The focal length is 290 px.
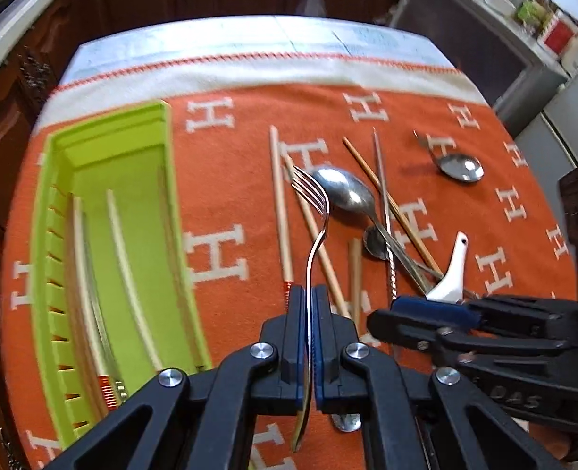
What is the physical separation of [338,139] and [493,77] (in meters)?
0.68

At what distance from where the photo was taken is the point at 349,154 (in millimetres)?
273

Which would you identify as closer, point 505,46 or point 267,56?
point 267,56

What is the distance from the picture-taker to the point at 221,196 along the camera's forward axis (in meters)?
0.24

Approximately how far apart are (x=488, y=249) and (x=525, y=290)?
74mm

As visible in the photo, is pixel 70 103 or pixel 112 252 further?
pixel 70 103

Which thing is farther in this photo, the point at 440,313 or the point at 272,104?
the point at 272,104

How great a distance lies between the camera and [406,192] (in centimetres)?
26.5

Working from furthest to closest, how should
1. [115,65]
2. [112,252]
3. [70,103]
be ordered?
[115,65]
[70,103]
[112,252]

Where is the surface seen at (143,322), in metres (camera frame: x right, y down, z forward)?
(-0.104, 0.063, 0.183)

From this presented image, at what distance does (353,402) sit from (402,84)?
1.318ft

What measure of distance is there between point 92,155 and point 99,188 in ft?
0.12

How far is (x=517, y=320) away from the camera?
0.13 metres

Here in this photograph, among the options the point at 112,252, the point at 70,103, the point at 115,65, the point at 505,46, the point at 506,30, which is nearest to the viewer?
the point at 112,252

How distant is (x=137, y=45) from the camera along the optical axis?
12.56 inches

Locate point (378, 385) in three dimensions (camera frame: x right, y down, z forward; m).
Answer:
(0.023, 0.040, 0.067)

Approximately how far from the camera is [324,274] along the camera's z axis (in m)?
0.22

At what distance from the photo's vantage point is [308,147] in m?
0.27

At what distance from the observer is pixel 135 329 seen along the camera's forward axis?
181 millimetres

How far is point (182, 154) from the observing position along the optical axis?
0.25 metres

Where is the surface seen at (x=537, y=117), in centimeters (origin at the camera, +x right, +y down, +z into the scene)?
(63.3, -29.2, 49.1)

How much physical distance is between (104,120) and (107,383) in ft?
0.69

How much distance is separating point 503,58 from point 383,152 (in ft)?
2.12
